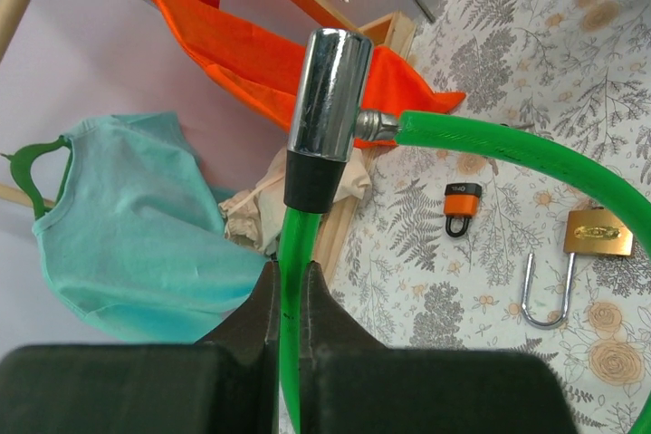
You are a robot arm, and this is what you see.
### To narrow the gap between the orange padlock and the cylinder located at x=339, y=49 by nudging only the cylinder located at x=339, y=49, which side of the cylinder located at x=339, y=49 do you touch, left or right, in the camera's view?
left

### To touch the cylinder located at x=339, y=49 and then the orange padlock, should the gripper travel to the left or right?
right

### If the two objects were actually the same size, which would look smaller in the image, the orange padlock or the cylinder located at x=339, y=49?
the orange padlock

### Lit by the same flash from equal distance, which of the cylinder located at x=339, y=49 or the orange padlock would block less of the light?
the cylinder

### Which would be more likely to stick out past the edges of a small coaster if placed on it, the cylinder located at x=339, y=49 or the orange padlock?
the orange padlock

